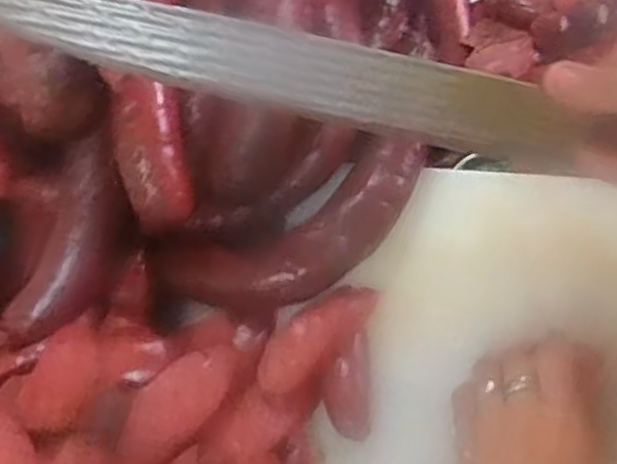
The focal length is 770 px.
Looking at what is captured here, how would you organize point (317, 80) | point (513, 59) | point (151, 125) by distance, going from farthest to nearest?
point (513, 59) → point (151, 125) → point (317, 80)

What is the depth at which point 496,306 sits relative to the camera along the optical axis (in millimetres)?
478

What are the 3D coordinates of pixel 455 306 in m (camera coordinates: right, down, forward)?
(0.093, 0.047, 0.482)

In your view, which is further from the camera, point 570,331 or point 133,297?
point 133,297

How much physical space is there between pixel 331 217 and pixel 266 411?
0.12 metres

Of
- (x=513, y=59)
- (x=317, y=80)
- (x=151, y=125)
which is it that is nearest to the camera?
(x=317, y=80)

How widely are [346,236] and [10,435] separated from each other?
216 mm

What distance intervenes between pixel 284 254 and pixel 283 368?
2.73 inches

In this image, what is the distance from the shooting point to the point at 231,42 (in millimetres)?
333

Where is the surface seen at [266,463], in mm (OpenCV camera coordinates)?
(-25, 136, 457)

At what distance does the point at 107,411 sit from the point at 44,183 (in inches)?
6.49

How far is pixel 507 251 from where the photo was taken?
1.570 ft

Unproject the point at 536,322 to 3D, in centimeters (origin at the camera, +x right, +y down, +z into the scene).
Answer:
(14.3, 5.7, 47.4)

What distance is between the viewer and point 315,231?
47.7 cm

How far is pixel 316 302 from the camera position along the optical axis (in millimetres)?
485

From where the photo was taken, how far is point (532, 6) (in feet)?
1.67

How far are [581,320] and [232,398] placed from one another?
0.22 metres

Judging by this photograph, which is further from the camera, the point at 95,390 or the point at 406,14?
the point at 406,14

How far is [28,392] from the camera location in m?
0.45

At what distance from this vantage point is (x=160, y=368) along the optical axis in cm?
47.1

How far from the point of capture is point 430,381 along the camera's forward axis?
1.564ft

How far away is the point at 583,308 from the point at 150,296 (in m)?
0.28

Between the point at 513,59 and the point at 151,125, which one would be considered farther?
the point at 513,59
